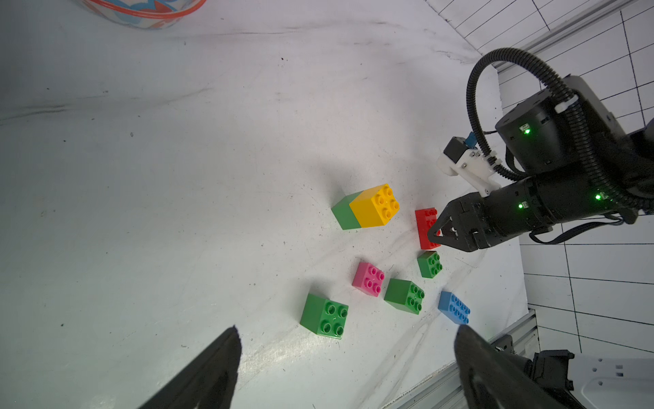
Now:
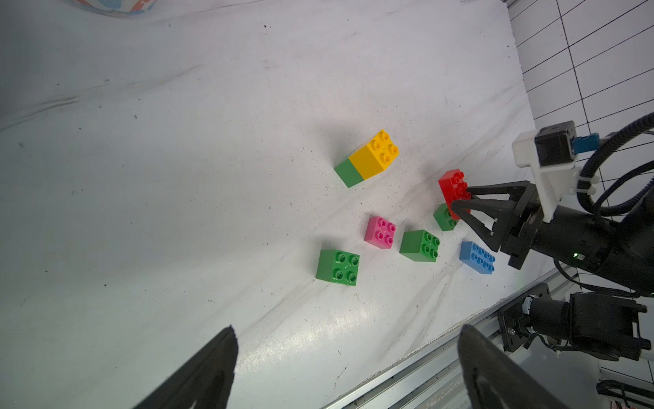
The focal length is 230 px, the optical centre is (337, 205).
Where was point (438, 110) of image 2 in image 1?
[432, 160]
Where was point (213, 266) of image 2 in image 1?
[193, 307]
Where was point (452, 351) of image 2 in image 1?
[423, 402]
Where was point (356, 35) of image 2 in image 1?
[367, 79]
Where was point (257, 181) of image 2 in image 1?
[253, 215]
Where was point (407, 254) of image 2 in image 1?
[391, 302]
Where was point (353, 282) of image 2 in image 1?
[339, 336]
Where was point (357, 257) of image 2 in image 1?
[346, 308]
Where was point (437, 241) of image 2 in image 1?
[422, 294]
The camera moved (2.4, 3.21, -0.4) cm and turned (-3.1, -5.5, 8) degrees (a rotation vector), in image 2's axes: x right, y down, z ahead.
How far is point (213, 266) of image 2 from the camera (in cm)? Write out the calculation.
Match in image 1: (193, 307)
Lens distortion: small, but non-square pixels can throw off triangulation
Depth by eye ≈ 21.7 cm
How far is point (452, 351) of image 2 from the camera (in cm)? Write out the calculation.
Match in image 1: (423, 402)
Lens distortion: small, but non-square pixels can throw off triangulation
Depth by eye ≈ 35.4 cm
